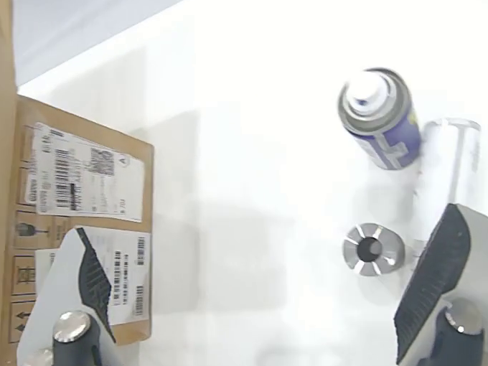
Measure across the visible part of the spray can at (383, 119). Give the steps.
True size ≈ 4.4 cm
Endpoints: (345, 129), (414, 112)
Size in pixels = √((414 − 345)² + (129 − 112)²) = 71 px
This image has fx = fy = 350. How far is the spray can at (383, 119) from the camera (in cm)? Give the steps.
Depth = focal length × true size ÷ size in pixels = 350 × 4.4 ÷ 71 = 21.7 cm
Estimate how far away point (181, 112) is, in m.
0.421
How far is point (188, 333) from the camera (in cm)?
36.0
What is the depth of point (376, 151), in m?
0.240
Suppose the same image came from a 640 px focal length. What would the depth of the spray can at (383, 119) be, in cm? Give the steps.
Depth = focal length × true size ÷ size in pixels = 640 × 4.4 ÷ 71 = 39.7 cm
